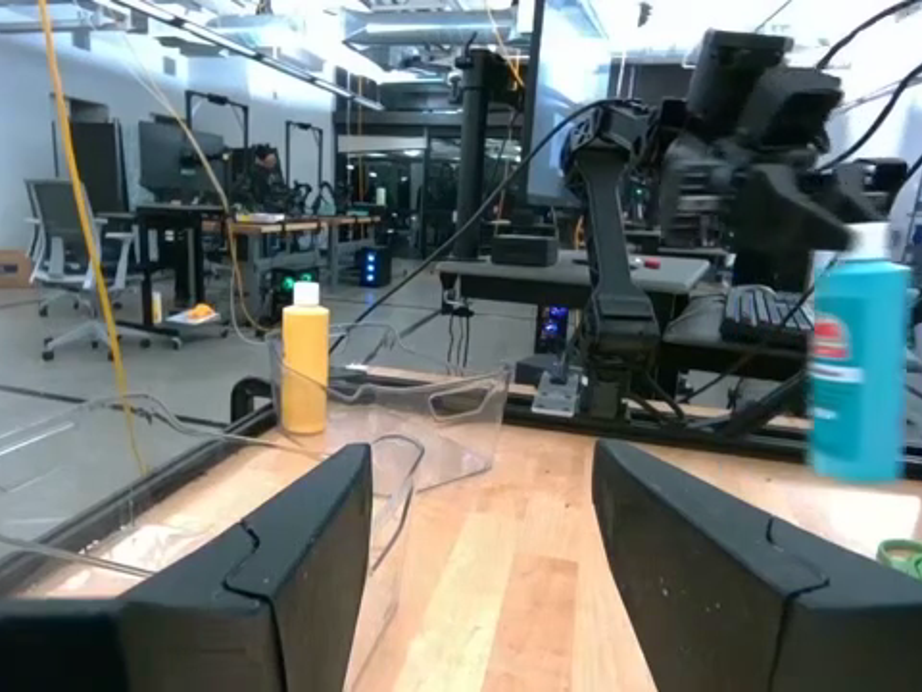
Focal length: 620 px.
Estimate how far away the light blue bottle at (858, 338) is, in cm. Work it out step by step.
Physical size ≈ 15.9 cm
Opposite edges: (854, 481), (862, 226)
Apparent size = sqrt((862 - 854)^2 + (481 - 226)^2) = 255 px
Depth = focal length * physical size / apparent size = 620 * 15.9 / 255 = 38.7 cm
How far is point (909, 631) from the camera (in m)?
0.04
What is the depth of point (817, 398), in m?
0.41
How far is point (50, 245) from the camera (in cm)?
356.2
